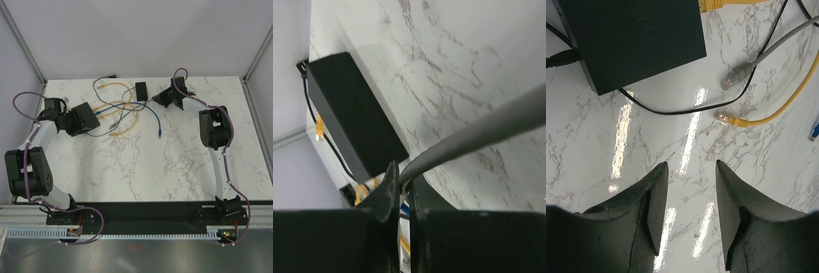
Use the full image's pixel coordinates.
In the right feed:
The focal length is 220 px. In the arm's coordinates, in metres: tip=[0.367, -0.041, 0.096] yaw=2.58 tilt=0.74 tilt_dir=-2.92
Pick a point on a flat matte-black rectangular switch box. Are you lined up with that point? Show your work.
Flat matte-black rectangular switch box: at (638, 34)
Spot straight below the gripper: (642, 128)
Offset right in the image ≈ -0.007 m
Offset up in the image ≈ 0.083 m
Image right, in the arm's axes = (cos(yaw), sin(yaw)) = (cos(2.58), sin(2.58)) = (-0.846, 0.533)
Image up, in the arm's axes = (-sin(yaw), cos(yaw)) = (-0.533, -0.846)
Move = offset right × image right + offset up × image up = -0.007 × (-0.846, 0.533) + 0.083 × (-0.533, -0.846) = (-0.038, -0.074) m
New position = tip + move = (0.367, -0.041) + (-0.038, -0.074) = (0.329, -0.115) m
Distance to move = √((-0.038)² + (-0.074)²) = 0.083 m
Lined up (within 0.02 m)? 0.083 ≥ 0.02, so no
